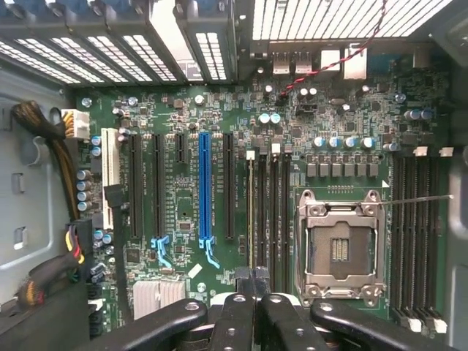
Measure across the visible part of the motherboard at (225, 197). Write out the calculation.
True size ≈ 29.3 cm
Edges: (79, 198), (420, 197)
Apparent size = √((420 - 79)² + (198 - 197)²) = 341 px
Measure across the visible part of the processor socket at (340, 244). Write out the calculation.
True size ≈ 8.3 cm
Edges: (340, 202), (340, 297)
Apparent size = 297 - 202 = 95 px
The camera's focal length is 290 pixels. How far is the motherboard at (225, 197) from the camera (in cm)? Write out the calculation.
Depth = focal length × true size / apparent size = 290 × 29.3 / 341 = 24.9 cm
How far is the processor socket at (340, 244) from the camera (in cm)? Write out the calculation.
Depth = focal length × true size / apparent size = 290 × 8.3 / 95 = 25.3 cm
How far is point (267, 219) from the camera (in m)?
0.249
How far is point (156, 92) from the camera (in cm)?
25.1
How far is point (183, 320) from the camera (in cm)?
9.0
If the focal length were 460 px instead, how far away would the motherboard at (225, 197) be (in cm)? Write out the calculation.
Depth = focal length × true size / apparent size = 460 × 29.3 / 341 = 39.5 cm
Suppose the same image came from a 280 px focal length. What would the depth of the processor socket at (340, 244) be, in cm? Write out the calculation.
Depth = focal length × true size / apparent size = 280 × 8.3 / 95 = 24.5 cm
